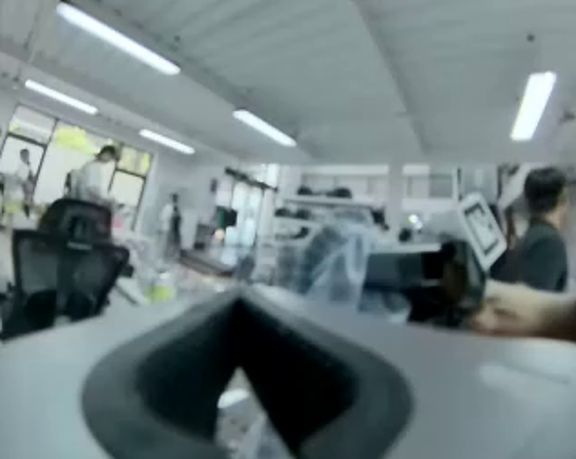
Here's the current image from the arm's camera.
**Question:** depth of pixel (421,186) relative to pixel (274,97), how much more
[m] Number only.
**Answer:** 1.02

**Question:** Measured from the camera, is pixel (208,71) farther than pixel (425,112)?
**Answer:** nope

**Question:** how far away is pixel (75,314) from the camera in this shot
[m] Number only.
**Answer:** 1.01

**Question:** Hey, which is nearer the camera, pixel (108,148) or pixel (84,4)?
**Answer:** pixel (84,4)

**Question:** Please determine how far apart pixel (421,186) and pixel (425,112) are. [m] Number only.
**Answer:** 1.43

